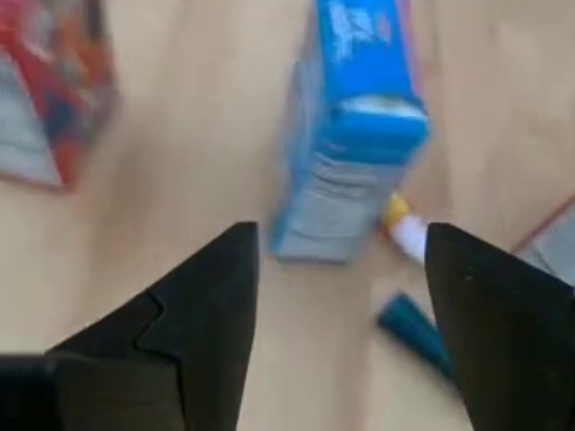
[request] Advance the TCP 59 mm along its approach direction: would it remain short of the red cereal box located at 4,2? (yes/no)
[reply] yes
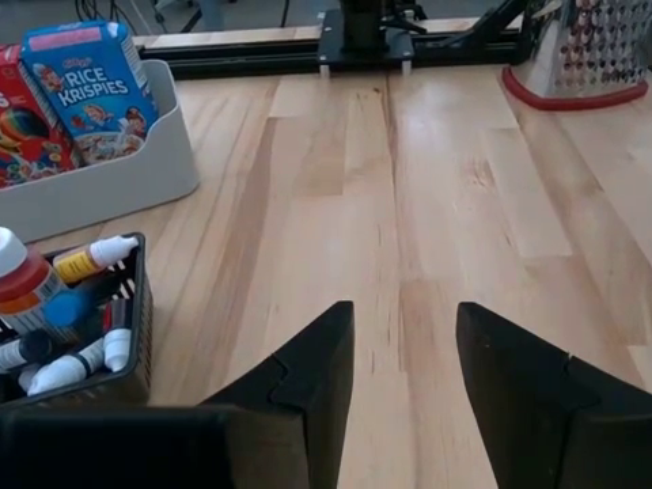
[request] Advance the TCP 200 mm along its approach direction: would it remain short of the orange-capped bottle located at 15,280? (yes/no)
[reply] no
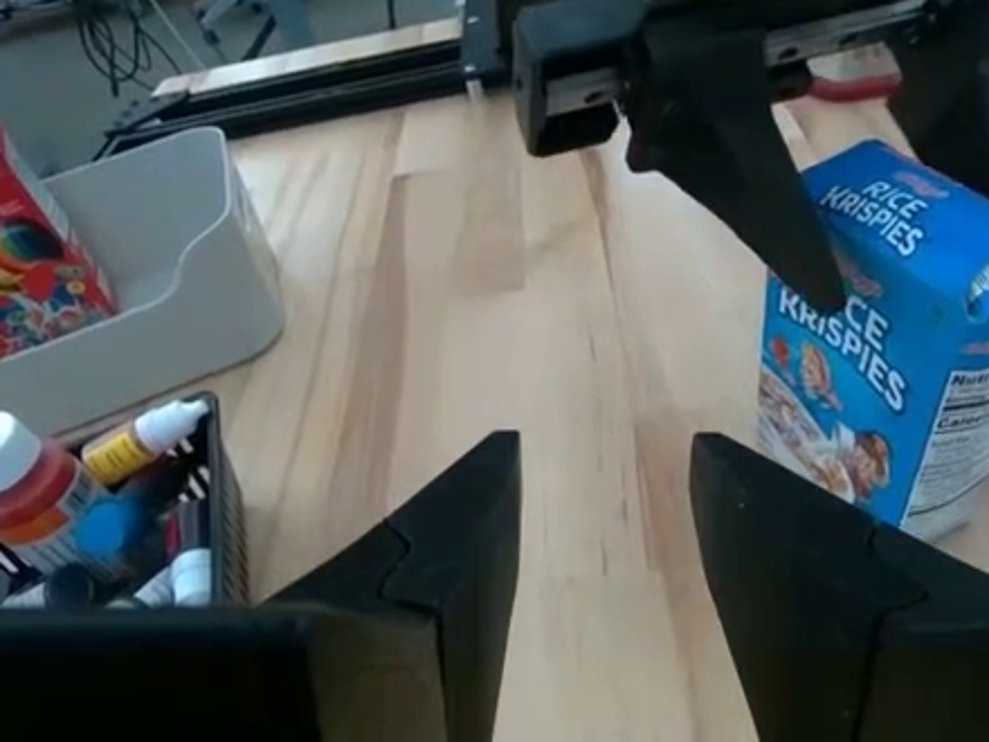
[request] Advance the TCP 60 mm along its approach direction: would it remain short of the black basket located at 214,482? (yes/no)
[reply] yes
